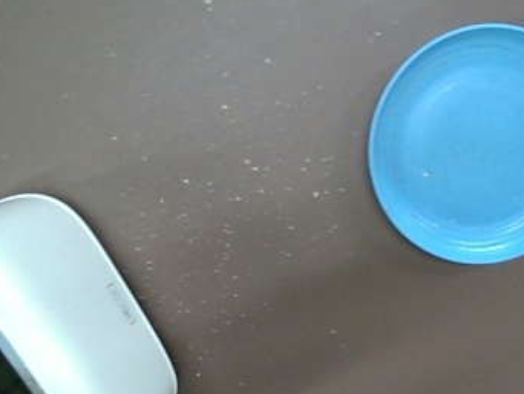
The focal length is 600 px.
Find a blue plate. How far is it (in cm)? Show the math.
Pixel: (486, 137)
Opposite edges: (485, 25), (485, 262)
Apparent size = 262 - 25 = 237 px
True size ≈ 19.7 cm
Depth = focal length * true size / apparent size = 600 * 19.7 / 237 = 49.9 cm
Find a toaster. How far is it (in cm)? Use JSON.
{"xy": [6, 298], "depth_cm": 35.7}
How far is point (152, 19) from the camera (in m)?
0.471
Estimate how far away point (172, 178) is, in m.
0.503
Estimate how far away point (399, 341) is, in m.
0.557
